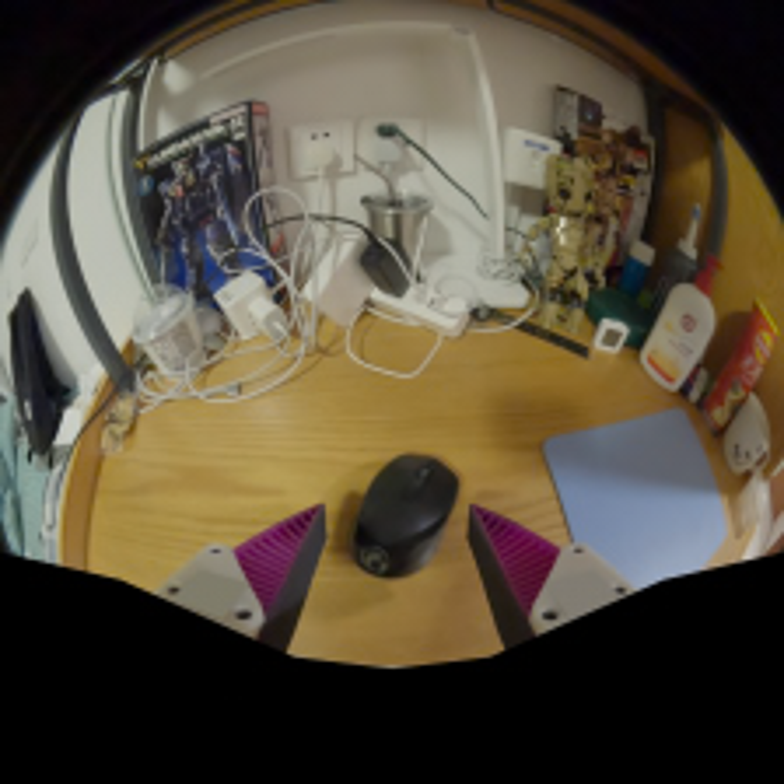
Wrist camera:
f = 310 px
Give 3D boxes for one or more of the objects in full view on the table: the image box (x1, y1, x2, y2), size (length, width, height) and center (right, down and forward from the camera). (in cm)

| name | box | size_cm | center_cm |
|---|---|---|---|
| black computer mouse | [354, 455, 458, 578] | [8.8, 5.6, 3.5] | [0.9, 8.8, 20.2] |

